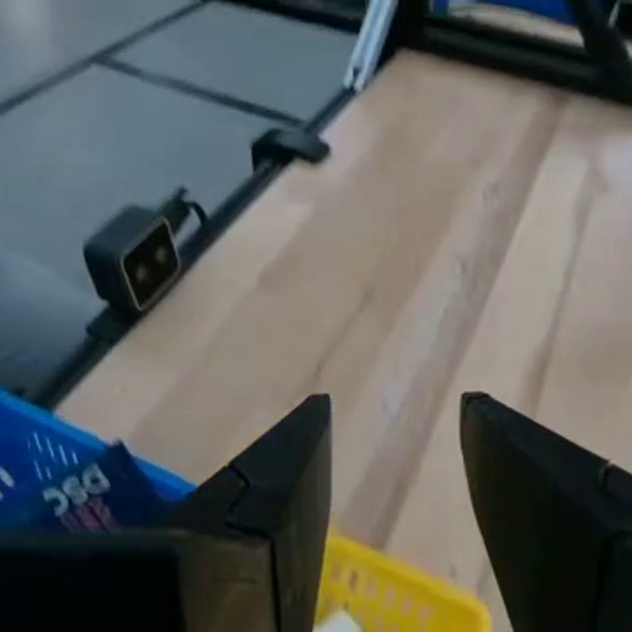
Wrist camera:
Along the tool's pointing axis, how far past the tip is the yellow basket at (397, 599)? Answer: 6.2 cm from the fingertips.
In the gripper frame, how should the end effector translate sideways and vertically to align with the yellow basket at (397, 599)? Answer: You'd move 1.0 cm right and 11.3 cm down.
